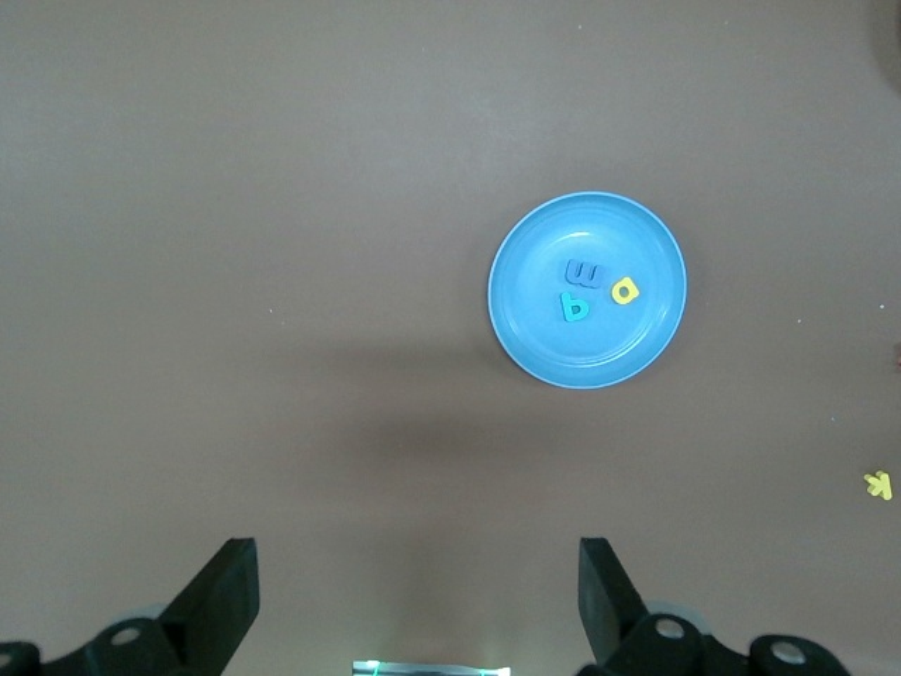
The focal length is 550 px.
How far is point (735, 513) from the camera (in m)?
0.617
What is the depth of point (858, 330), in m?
0.569
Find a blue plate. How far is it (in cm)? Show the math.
Location: (589, 280)
Endpoints: (489, 290), (686, 290)
Size in the image = 686 - 489 = 197 px
Actual size ~ 19.6 cm
Depth = focal length * actual size / size in the image = 550 * 19.6 / 197 = 54.7 cm
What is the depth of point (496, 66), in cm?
52.0
